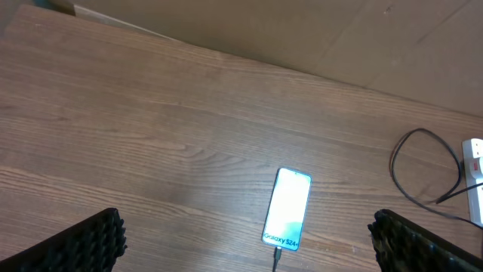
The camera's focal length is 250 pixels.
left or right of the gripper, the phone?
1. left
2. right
2. right
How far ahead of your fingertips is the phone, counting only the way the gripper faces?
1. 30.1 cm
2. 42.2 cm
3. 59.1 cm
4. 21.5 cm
1. 30.1 cm
